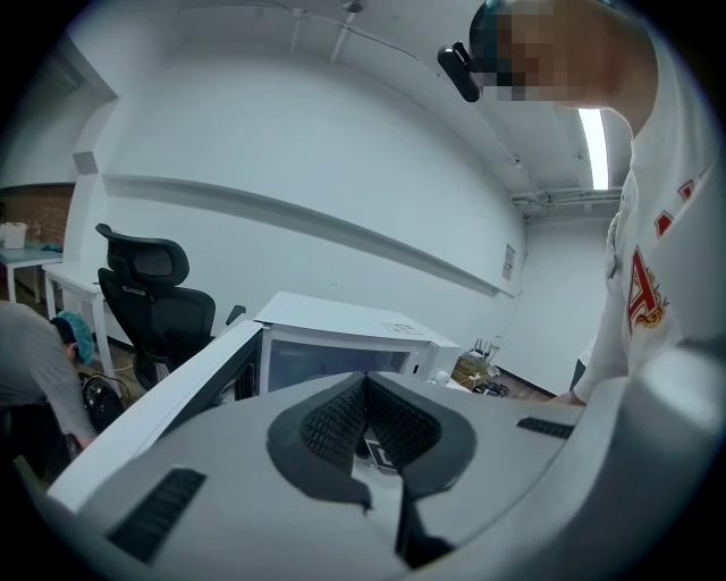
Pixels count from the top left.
1. please estimate depth for the spot at 383,259
(1) 2.9 feet (2) 5.1 feet
2
2. Say the depth of the spot at 472,384.
(1) 1.7 feet (2) 3.2 feet (3) 6.1 feet
3
3. Find the distance between the spot at 283,305 and the camera.
(1) 0.6 feet (2) 1.2 feet
2
4. Which is the more faraway one, the spot at 452,191 or the spot at 263,204?
(1) the spot at 263,204 (2) the spot at 452,191
2
5. Need depth of the spot at 255,379 from the camera.
(1) 0.7 feet (2) 0.5 feet
1
